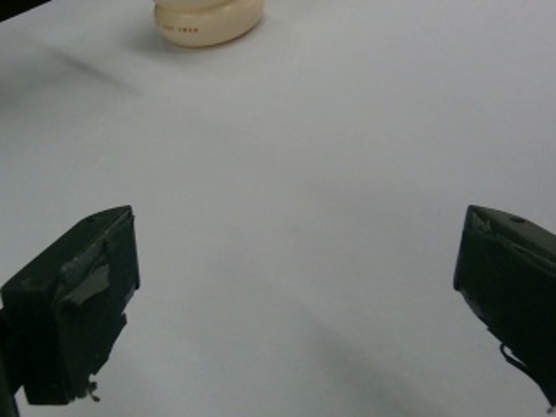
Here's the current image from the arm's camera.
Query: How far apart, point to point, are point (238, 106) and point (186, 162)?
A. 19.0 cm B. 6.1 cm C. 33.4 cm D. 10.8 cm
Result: B.
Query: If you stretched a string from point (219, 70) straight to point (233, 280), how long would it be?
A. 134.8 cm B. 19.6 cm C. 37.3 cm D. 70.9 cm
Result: B.
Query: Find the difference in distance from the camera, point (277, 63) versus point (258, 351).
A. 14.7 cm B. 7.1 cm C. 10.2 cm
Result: A.
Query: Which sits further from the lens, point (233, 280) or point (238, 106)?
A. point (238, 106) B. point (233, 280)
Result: A.
